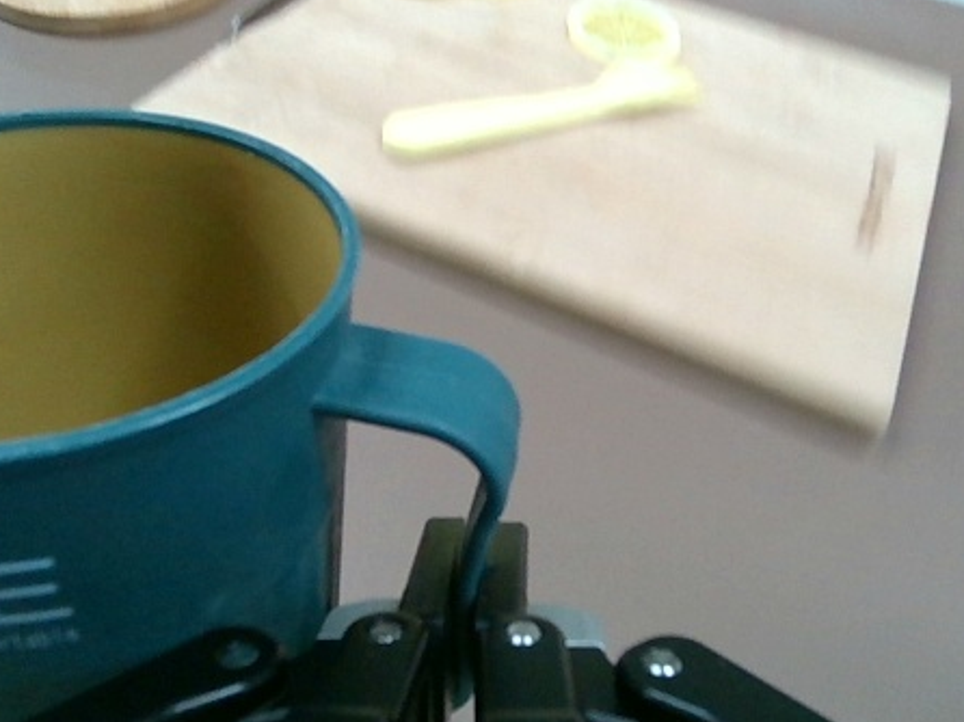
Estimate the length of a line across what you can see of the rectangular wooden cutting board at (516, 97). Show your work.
Real size ≈ 32.1 cm
Endpoints: (288, 7), (919, 258)
Size in pixels = √((919 - 288)² + (258 - 7)²) = 679 px
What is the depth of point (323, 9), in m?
0.43
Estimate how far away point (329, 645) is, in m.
0.12
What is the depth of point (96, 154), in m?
0.14
